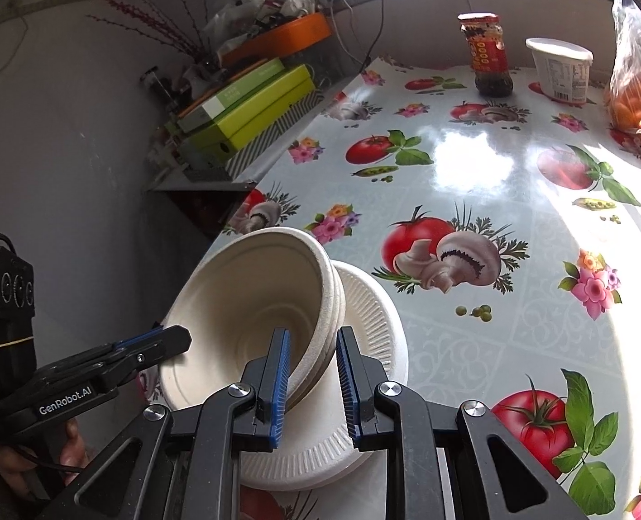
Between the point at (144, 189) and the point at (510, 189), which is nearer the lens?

the point at (510, 189)

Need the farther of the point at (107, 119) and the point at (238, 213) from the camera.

the point at (107, 119)

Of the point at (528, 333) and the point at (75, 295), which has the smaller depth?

the point at (528, 333)

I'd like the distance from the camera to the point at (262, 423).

6.8 centimetres

